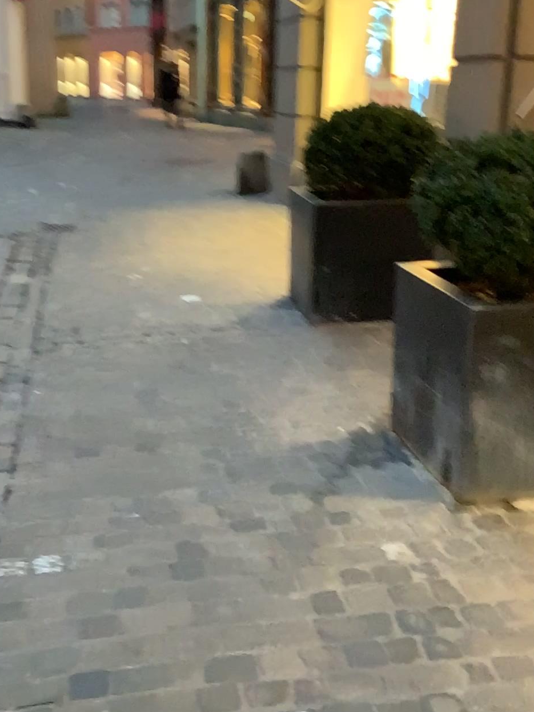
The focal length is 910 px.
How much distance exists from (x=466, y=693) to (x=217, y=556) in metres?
0.77

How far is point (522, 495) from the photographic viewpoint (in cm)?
273

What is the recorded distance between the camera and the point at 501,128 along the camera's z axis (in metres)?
4.31

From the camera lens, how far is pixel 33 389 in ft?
11.8

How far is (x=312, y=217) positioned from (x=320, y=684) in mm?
2794

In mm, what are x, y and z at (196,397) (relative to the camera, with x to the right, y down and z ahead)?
(-273, 162, 3521)

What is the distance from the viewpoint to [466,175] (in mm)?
2654

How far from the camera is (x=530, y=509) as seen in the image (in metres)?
2.67

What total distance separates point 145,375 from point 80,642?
5.89ft

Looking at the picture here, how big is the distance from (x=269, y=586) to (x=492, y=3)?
3.15 meters

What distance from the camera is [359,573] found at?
2341mm

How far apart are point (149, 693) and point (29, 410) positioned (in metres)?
1.71

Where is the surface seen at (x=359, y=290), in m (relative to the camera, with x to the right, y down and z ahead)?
(0.45, -0.32, 4.48)

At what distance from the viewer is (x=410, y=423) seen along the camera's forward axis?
3.10 m

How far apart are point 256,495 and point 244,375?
1.06 meters

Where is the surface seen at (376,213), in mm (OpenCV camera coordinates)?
(520, -678, 4329)

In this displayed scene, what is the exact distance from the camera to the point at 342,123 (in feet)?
14.5

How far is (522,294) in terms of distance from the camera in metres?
2.74
